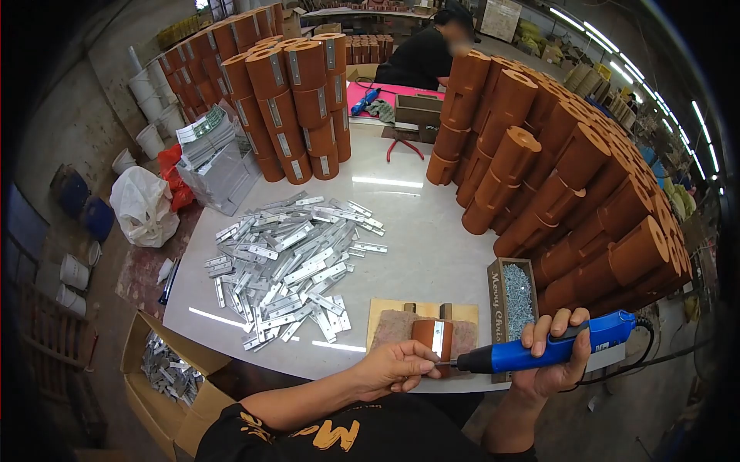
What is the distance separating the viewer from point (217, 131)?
438 millimetres

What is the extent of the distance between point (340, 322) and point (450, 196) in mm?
458

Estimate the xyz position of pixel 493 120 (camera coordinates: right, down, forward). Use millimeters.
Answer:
(252, -264, 396)

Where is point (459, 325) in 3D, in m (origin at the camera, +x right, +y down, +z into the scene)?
(0.185, 0.164, 0.461)

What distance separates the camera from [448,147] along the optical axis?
0.542m

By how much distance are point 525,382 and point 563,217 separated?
34.6 centimetres

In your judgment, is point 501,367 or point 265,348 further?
point 265,348

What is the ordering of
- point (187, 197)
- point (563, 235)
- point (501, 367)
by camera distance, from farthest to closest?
1. point (187, 197)
2. point (563, 235)
3. point (501, 367)

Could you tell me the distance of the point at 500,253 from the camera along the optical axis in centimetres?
54.0

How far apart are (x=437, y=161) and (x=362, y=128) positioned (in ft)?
1.210

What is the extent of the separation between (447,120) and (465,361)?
509 millimetres

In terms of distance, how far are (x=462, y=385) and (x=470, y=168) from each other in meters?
0.502

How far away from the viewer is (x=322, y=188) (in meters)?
0.659

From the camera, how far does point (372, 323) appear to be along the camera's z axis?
0.481 m

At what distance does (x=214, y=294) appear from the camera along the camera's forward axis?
1.646 ft

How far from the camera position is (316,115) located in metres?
0.465

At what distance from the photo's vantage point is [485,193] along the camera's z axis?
19.22 inches

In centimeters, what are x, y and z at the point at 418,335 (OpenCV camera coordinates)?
(8.5, 16.1, 41.0)

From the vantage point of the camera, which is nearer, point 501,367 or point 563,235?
point 501,367

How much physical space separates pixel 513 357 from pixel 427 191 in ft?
1.742

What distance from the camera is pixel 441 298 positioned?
1.697ft

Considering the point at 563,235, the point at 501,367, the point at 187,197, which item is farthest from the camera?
the point at 187,197
